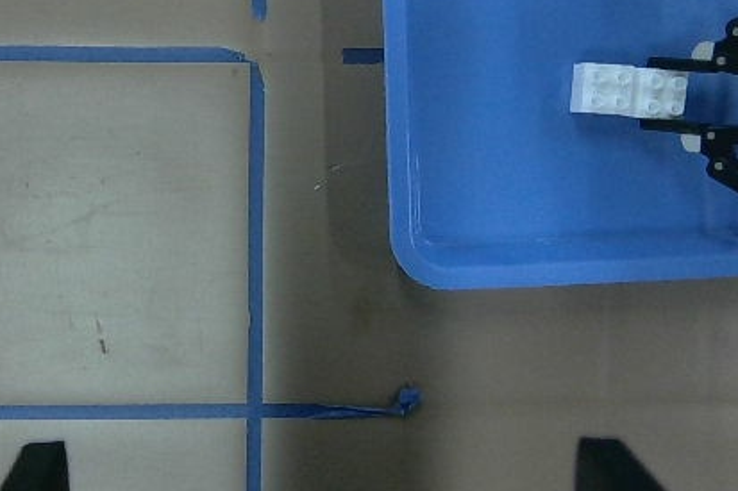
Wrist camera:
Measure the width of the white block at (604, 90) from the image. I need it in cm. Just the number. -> 3
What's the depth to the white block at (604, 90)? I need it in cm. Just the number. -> 53
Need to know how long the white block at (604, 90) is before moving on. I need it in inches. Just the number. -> 3
